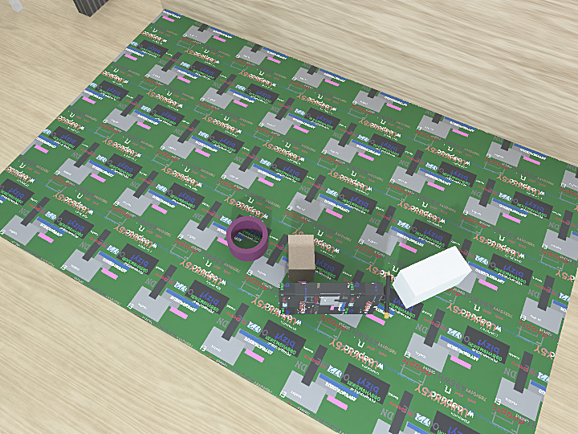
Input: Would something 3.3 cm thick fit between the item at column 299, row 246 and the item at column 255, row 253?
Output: Yes.
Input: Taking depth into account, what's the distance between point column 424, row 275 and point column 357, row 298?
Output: Roughly 16.7 cm.
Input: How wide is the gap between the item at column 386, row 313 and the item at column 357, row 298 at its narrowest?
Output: Roughly 2.4 cm.
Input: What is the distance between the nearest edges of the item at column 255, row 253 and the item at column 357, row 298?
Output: Roughly 12.5 cm.
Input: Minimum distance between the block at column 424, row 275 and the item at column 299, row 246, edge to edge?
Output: Roughly 18.6 cm.
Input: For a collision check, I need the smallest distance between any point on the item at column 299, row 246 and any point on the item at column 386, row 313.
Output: Roughly 16.9 cm.
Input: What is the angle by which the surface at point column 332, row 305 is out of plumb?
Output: Roughly 0°.
